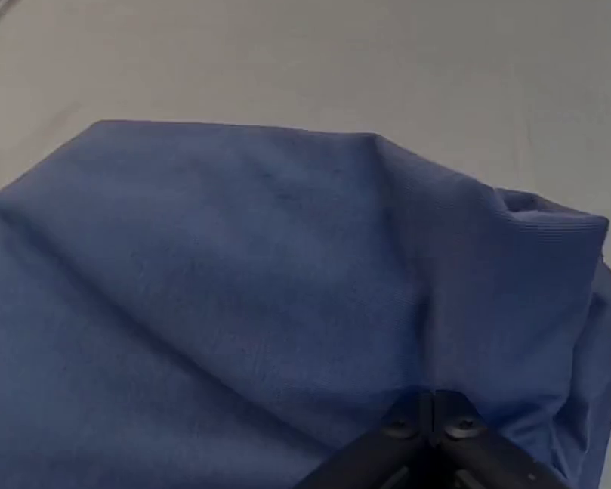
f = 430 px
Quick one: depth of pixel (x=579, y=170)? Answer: 6.5 inches
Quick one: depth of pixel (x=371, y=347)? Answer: 4.7 inches
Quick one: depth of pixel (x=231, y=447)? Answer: 4.9 inches
